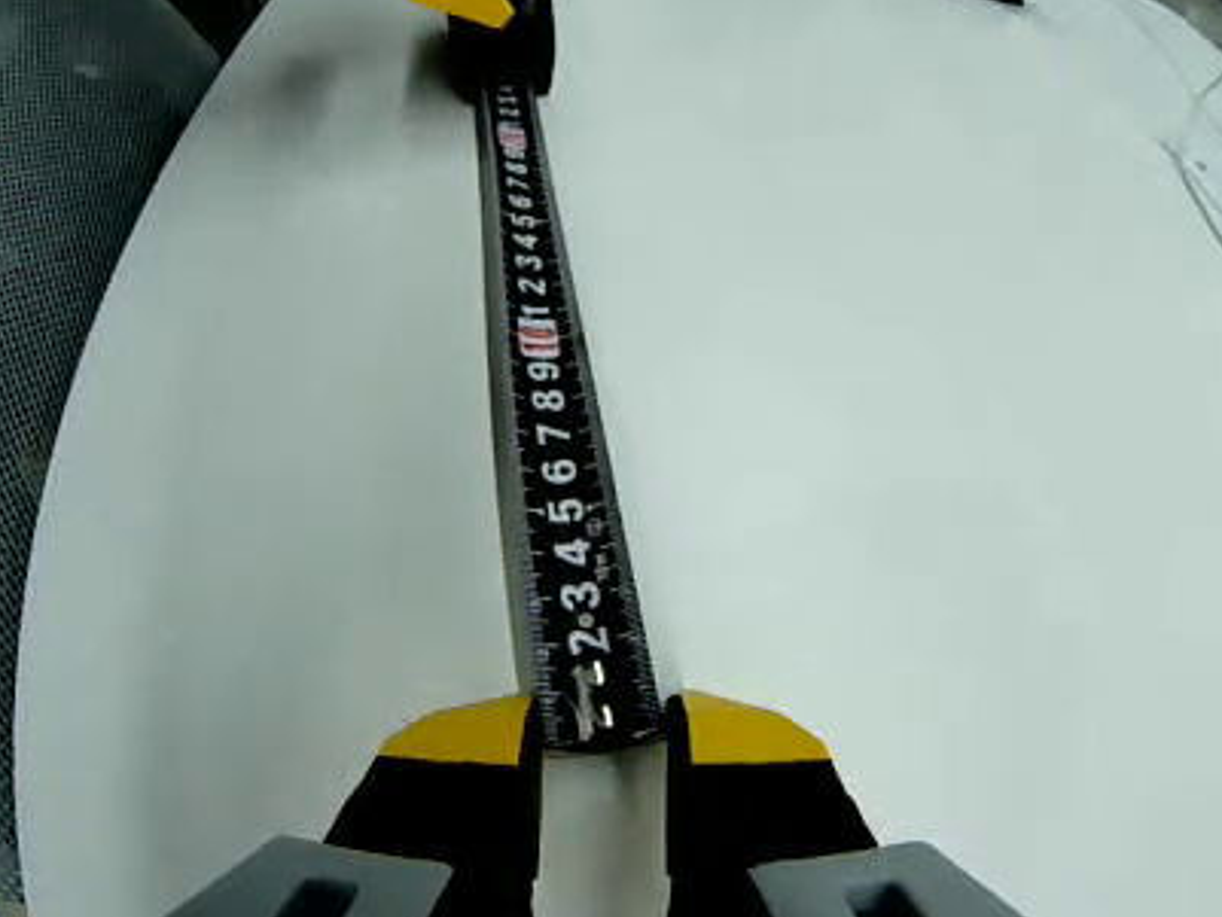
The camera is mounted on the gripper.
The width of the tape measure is 23 millimeters.
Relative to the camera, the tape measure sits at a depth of 111 millimeters.
